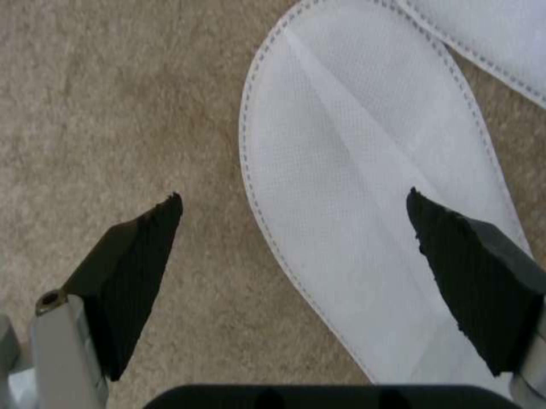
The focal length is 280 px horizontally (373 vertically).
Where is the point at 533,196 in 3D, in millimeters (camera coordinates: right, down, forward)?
(130, -3, 138)

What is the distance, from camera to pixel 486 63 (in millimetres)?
127

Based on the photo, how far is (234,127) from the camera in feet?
0.500

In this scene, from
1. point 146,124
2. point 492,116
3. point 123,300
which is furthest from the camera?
point 146,124

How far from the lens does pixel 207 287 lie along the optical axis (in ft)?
0.577

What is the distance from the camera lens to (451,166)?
0.138m

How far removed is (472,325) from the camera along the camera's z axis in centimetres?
8.9

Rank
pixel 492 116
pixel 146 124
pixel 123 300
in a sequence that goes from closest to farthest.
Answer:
pixel 123 300, pixel 492 116, pixel 146 124

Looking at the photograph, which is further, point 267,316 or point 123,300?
point 267,316

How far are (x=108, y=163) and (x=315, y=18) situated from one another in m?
0.135

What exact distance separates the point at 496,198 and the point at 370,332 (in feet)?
0.274

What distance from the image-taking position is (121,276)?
3.21 inches

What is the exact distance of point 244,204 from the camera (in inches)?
6.34

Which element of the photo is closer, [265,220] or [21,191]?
[265,220]

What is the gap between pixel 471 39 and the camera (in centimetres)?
12.5

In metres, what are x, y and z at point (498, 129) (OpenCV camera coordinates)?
(0.109, -0.028, 0.134)

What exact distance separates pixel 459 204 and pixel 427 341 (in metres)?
0.061

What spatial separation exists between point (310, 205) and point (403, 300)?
6.6cm

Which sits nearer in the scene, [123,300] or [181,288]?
[123,300]

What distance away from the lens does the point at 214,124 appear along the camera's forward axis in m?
0.154

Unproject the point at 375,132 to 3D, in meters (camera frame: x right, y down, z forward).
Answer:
(0.052, -0.027, 0.141)

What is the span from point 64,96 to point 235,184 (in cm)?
11.0

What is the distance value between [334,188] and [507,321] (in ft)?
0.278
